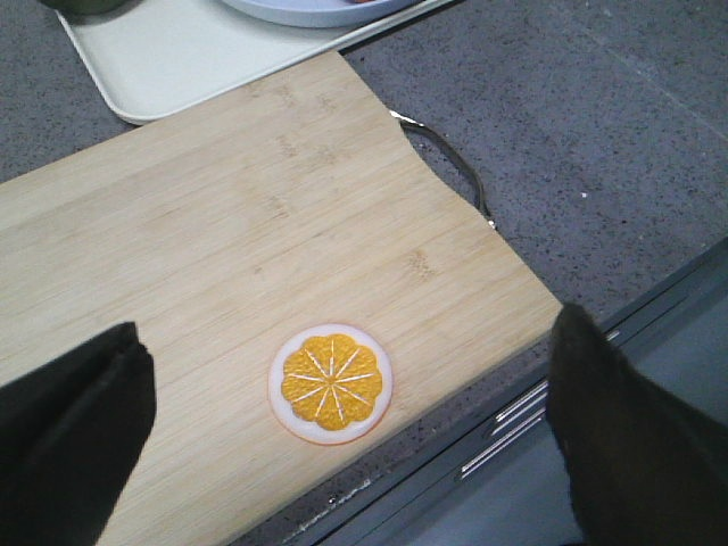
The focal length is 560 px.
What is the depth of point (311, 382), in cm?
26.1
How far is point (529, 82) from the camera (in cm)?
39.1
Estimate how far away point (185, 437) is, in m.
0.25
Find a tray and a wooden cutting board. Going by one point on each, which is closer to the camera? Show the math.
Tray: at (160, 57), depth ≈ 40.8 cm
Wooden cutting board: at (256, 216), depth ≈ 31.7 cm
Compare the depths: 31.7 < 40.8
Answer: wooden cutting board
